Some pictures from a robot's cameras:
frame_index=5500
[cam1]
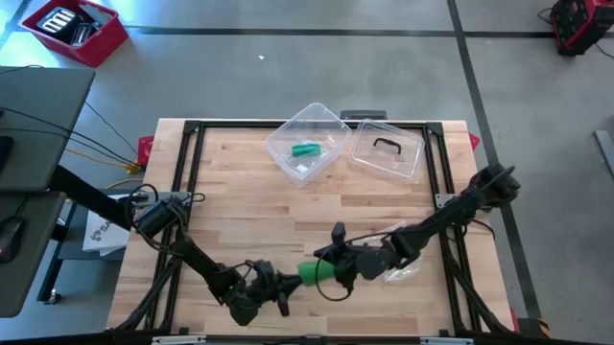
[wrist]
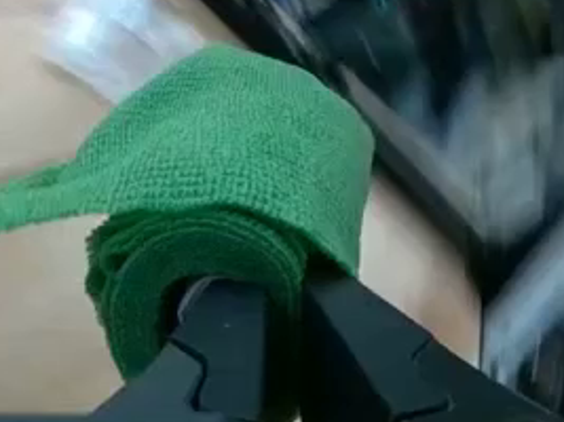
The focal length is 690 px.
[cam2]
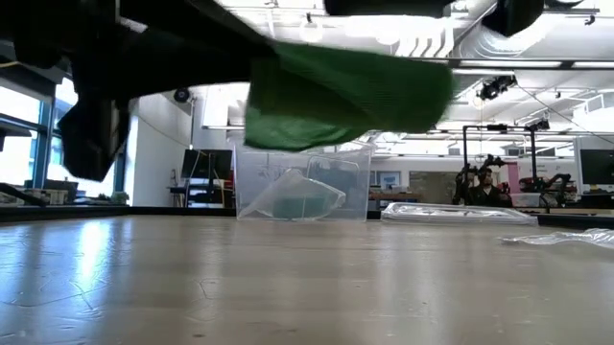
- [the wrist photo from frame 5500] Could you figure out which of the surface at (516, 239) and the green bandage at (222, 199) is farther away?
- the surface at (516, 239)
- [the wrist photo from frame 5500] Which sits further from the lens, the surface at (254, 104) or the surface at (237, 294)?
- the surface at (254, 104)
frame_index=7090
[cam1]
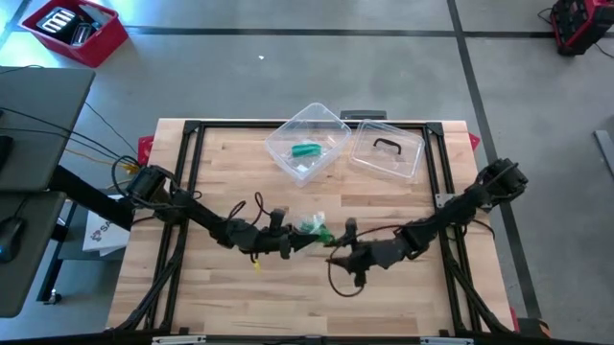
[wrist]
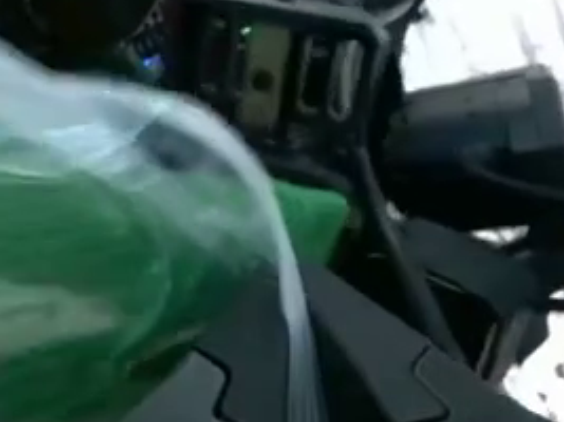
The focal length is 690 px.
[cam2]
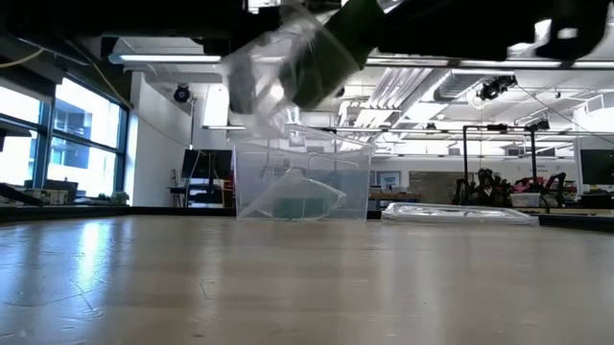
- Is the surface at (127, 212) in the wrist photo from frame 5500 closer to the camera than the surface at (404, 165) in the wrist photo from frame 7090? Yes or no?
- yes
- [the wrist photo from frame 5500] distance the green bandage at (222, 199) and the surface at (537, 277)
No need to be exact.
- 19 inches
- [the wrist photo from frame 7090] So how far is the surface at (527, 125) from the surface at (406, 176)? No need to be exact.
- 2 inches
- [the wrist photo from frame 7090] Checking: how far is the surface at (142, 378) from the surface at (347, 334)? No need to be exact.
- 2 inches
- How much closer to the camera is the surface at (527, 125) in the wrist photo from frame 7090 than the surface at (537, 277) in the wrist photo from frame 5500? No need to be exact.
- 10 inches
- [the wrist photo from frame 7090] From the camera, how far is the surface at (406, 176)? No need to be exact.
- 10 inches
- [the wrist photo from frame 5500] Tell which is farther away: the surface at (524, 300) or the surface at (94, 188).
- the surface at (524, 300)
